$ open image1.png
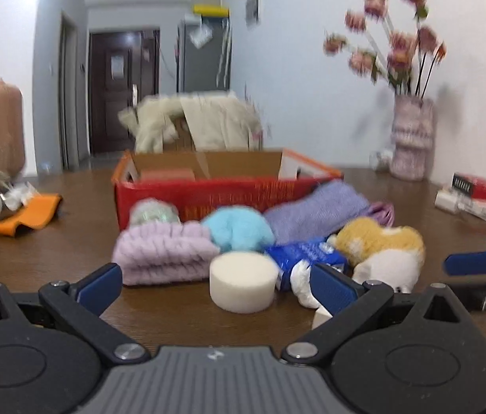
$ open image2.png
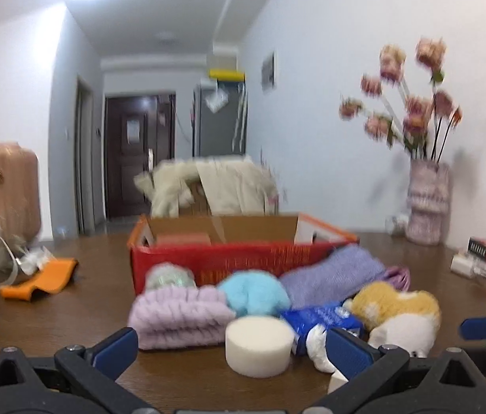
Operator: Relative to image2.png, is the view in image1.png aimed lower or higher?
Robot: Lower
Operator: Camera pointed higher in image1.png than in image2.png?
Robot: No
